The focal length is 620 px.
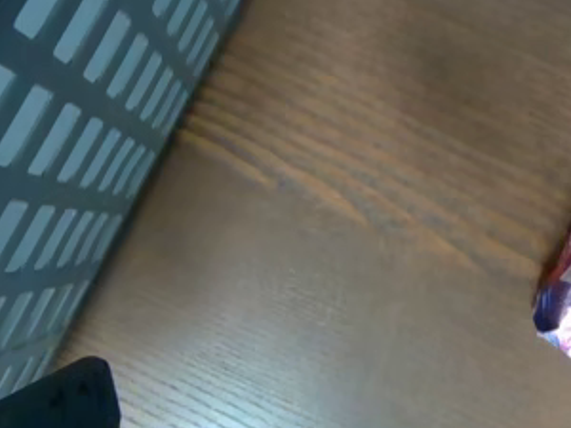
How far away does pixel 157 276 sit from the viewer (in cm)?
39.2

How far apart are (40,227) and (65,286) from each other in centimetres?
7.1

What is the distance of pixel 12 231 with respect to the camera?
233 mm

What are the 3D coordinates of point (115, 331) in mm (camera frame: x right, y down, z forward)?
(-96, 68, 392)

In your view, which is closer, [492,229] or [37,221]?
[37,221]

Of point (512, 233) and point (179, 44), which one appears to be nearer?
point (179, 44)

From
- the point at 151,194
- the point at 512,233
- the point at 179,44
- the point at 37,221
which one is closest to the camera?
the point at 37,221

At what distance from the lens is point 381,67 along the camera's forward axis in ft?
1.269

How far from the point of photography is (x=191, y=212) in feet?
1.290

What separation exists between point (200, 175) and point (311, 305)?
0.340 feet

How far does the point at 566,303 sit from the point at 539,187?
0.090 m

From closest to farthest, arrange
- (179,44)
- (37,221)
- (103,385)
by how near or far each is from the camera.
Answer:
1. (103,385)
2. (37,221)
3. (179,44)

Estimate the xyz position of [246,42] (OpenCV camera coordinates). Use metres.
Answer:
(-0.023, -0.109, 0.400)

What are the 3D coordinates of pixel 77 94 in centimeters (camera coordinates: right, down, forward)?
(-7.0, -4.2, 22.7)

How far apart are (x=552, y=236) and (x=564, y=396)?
3.79 inches

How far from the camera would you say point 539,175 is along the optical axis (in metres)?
0.367

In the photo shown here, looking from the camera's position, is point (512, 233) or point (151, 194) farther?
point (151, 194)

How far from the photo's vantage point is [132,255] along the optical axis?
395 mm

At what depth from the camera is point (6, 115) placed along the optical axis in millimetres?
195

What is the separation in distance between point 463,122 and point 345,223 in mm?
98

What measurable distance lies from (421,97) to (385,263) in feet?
0.350

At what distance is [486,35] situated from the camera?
0.380 m

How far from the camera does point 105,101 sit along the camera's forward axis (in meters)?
0.250
